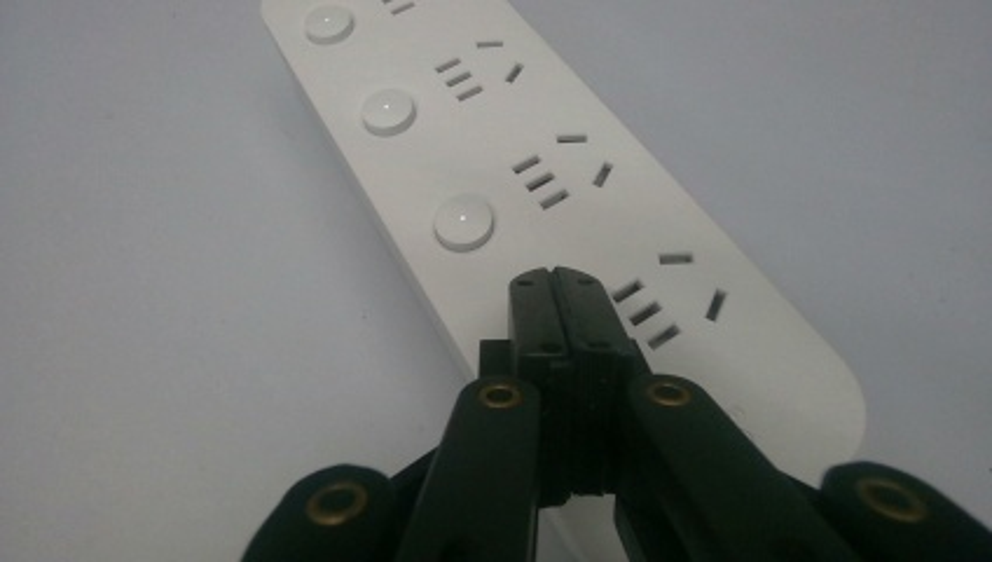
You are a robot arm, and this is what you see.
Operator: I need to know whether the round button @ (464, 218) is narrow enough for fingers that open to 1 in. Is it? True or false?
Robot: true
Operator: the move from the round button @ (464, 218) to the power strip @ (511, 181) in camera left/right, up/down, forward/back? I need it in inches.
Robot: 0.5 in to the right / 0.4 in up / 0.2 in forward
